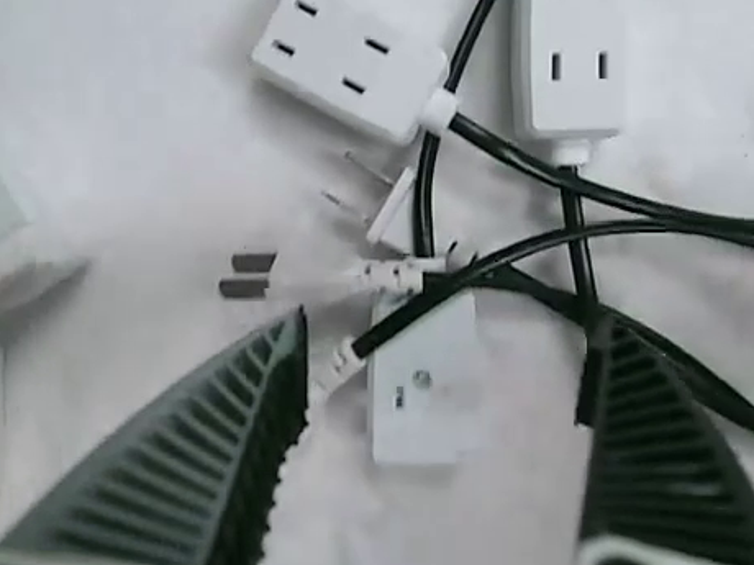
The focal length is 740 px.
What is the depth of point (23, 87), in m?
0.203
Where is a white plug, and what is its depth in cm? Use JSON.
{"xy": [384, 207], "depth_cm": 19.5}
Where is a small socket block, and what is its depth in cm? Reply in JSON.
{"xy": [415, 392], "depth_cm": 19.4}
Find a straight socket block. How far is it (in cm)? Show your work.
Location: (569, 43)
Endpoints: (511, 47), (624, 44)
Apparent size = √((624 - 511)² + (47 - 44)²) = 113 px
Real size ≈ 2.7 cm
Distance = focal length · real size / apparent size = 740 · 2.7 / 113 = 17.7 cm
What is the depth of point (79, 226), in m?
0.208
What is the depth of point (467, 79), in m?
0.197
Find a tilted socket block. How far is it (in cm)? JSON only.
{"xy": [353, 59], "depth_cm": 18.5}
